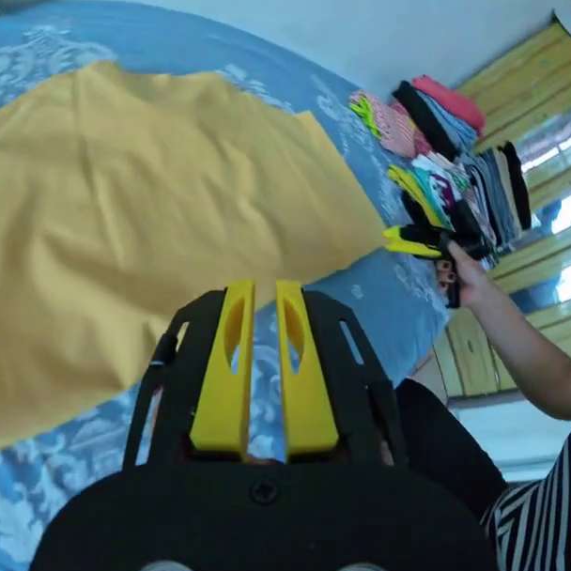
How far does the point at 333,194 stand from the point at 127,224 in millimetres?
364

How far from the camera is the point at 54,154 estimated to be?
0.640 feet

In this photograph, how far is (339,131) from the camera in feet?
2.150

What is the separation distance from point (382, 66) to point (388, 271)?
1.121 meters

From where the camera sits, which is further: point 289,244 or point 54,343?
point 289,244

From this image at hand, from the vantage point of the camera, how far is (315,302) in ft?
0.358

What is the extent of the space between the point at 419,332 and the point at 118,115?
2.076 feet

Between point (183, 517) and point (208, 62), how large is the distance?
0.662 metres

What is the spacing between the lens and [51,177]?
18.8 centimetres

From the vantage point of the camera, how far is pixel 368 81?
3.354 feet

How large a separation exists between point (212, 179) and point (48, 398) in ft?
0.998

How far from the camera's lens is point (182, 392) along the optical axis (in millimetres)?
70

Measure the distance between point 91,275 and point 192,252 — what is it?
4.25 inches

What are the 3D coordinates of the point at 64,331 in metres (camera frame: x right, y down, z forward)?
(-0.177, 0.037, 0.163)

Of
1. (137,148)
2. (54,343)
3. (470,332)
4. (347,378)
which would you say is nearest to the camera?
(347,378)

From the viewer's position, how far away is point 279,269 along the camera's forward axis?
32.9 cm

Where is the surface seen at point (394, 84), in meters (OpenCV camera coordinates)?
(0.586, -1.037, 1.074)

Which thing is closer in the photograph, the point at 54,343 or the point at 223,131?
the point at 54,343

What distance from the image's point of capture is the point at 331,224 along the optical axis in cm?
43.8

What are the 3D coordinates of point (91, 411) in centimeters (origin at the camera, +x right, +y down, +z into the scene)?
(-15.6, 10.3, 16.3)

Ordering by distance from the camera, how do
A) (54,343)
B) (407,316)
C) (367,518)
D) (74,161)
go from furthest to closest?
(407,316) → (74,161) → (54,343) → (367,518)

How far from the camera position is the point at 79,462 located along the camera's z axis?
0.139 metres

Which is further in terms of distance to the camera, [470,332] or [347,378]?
[470,332]
